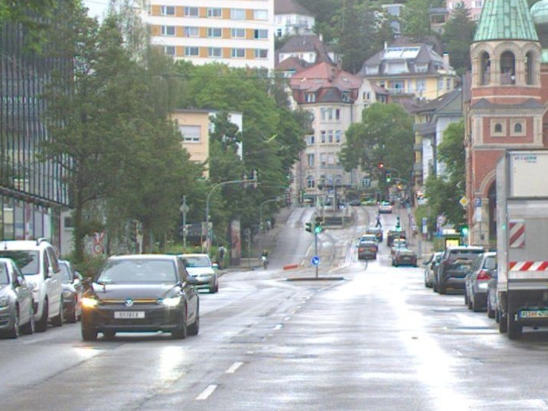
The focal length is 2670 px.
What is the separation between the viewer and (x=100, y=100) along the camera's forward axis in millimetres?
76412

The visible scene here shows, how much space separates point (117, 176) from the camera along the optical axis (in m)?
77.5

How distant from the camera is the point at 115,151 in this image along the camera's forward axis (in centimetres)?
7697

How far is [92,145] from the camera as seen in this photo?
75.0 m

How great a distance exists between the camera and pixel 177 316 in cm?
4564

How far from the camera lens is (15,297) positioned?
4691 cm
